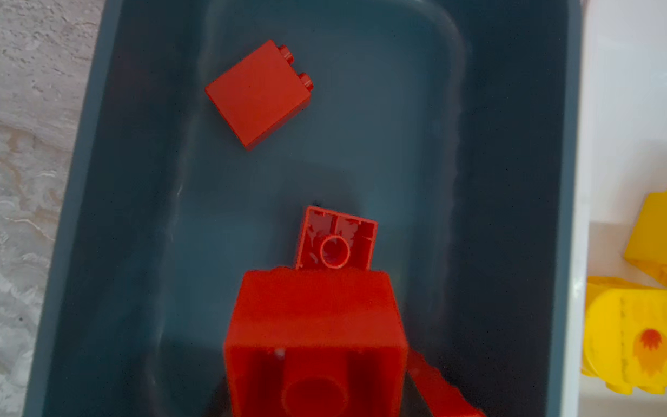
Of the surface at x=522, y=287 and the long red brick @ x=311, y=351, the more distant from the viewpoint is the surface at x=522, y=287.
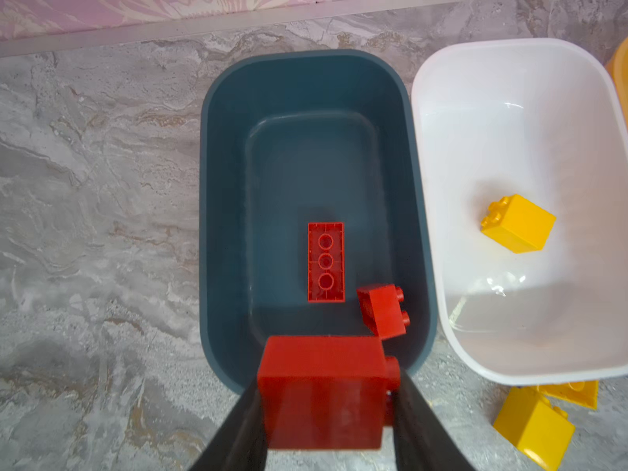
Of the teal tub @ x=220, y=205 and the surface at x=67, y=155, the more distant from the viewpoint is the surface at x=67, y=155.
